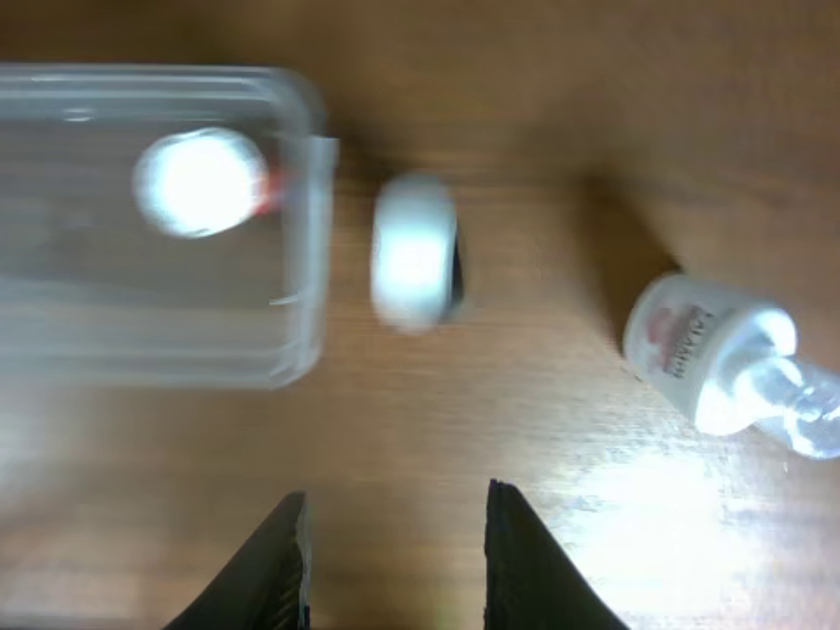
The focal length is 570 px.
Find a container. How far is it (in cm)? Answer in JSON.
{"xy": [6, 272], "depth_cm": 35.3}
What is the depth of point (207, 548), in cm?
39.1
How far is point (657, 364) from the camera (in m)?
0.289
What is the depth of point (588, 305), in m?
0.333
